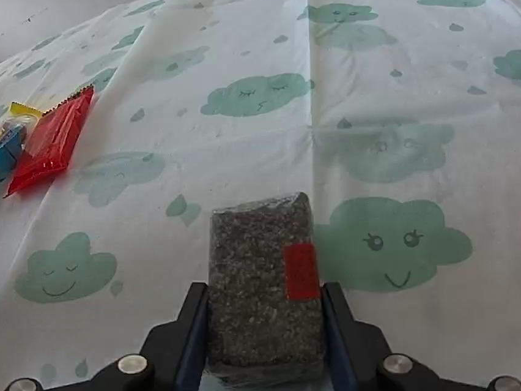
If the grey speckled block located at column 262, row 291 and the red wrapper swapped places, would the grey speckled block located at column 262, row 291 look bigger to the camera afterward?
[1] yes
[2] no
2

Suppose the camera faces due south. Is the grey speckled block located at column 262, row 291 on the west or east side of the red wrapper?
[1] west
[2] east
1

Turned a quarter turn counterclockwise, would the grey speckled block located at column 262, row 291 sit above the red wrapper in the picture?
[1] yes
[2] no
1

